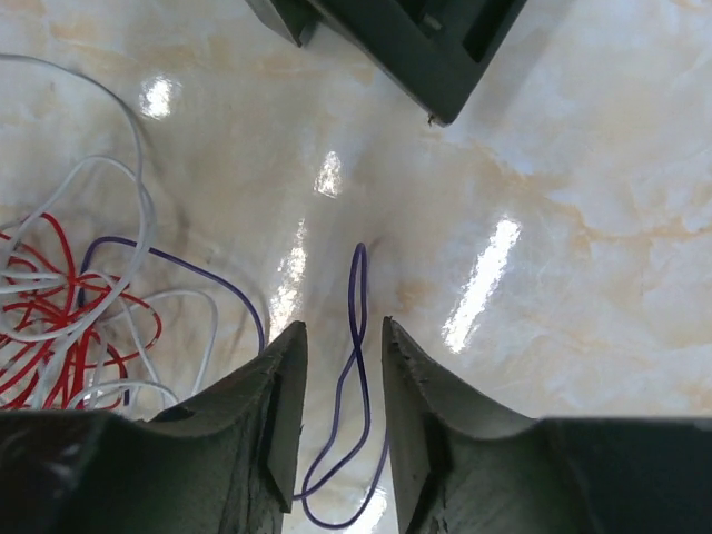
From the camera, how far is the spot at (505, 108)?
roughly 139 mm
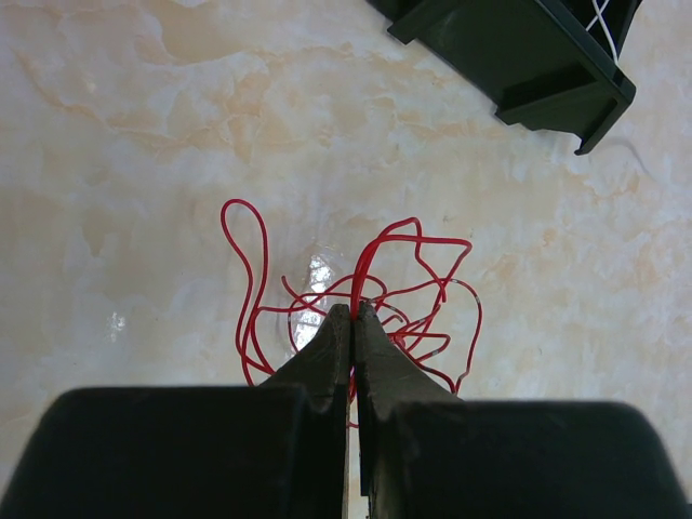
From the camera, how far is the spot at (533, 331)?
roughly 305 mm
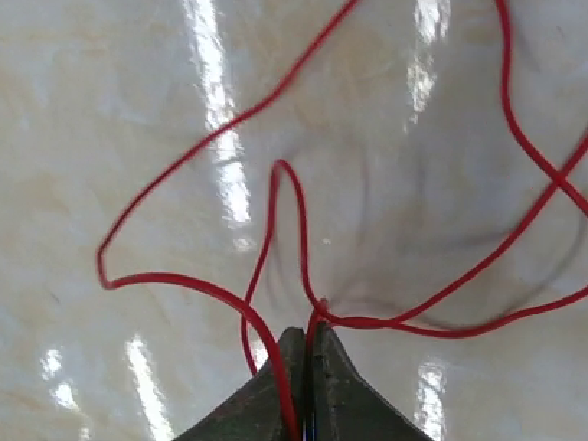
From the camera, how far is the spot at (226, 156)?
roughly 161 mm
